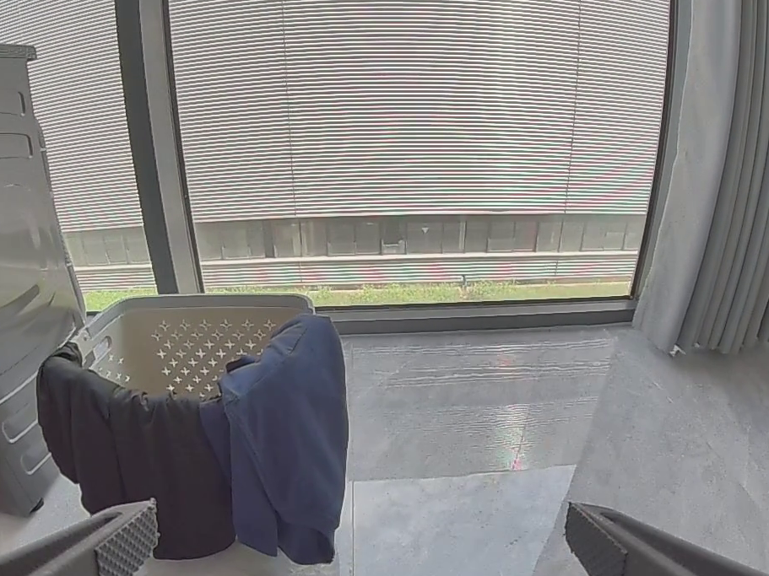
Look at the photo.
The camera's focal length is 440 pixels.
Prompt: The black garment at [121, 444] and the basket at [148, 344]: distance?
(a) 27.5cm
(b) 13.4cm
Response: a

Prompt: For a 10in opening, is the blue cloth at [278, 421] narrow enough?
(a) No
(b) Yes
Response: b

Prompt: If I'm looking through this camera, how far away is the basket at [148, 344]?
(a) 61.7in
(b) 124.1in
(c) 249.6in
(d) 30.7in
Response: d

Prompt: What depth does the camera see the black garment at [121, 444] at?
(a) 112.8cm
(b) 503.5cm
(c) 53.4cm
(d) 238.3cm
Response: c

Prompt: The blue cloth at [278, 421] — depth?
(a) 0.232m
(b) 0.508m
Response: b

